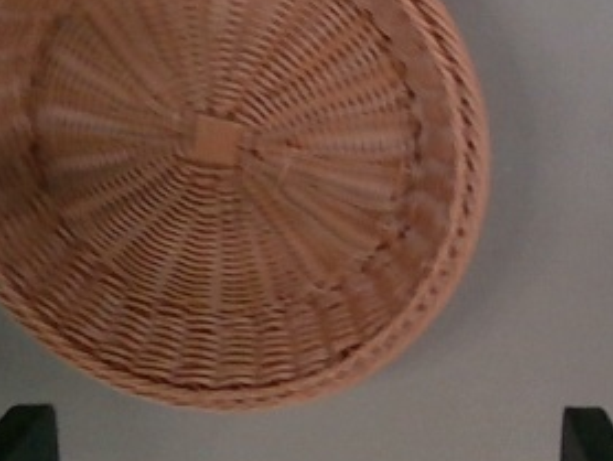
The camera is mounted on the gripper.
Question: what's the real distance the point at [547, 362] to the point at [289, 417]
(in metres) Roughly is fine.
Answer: Approx. 0.17 m.

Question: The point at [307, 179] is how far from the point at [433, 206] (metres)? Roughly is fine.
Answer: Approx. 0.07 m.

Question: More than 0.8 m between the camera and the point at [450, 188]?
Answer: No.

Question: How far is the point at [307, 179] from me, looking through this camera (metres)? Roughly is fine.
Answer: Approx. 0.48 m.

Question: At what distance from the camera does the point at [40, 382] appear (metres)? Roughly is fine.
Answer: Approx. 0.58 m.

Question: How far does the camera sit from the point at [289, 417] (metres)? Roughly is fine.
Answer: Approx. 0.56 m.

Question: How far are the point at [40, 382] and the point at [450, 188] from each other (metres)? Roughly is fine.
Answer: Approx. 0.30 m.

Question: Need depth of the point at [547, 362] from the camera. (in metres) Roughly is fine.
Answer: Approx. 0.52 m.

